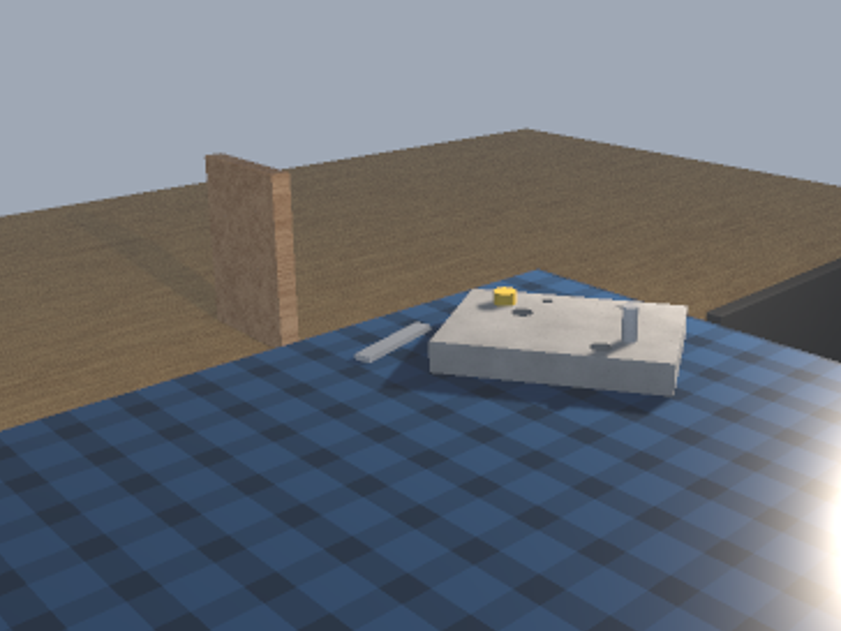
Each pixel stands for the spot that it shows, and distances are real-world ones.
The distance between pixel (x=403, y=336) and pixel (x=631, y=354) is 9 in.
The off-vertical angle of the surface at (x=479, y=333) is 89 deg.
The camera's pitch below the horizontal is 20 deg.
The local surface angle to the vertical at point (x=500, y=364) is 0 deg.
